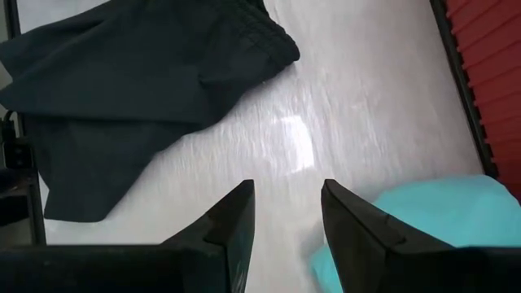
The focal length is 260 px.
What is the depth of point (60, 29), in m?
0.432
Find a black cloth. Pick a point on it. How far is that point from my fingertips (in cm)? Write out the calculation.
Where the fingertips would meet: at (287, 192), depth: about 10.9 cm
Black cloth: at (136, 72), depth: about 43.0 cm
Ahead = object depth - fingertip depth = 43.0 - 10.9 = 32.1 cm
Right of the fingertips: about -21.7 cm
Down from the fingertips: about -14.3 cm
Straight-line distance = sqrt(ahead^2 + right^2 + down^2) = sqrt(32.1^2 + (-21.7)^2 + (-14.3)^2) = 41.3 cm
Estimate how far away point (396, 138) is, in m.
0.449
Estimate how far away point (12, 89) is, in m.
0.403
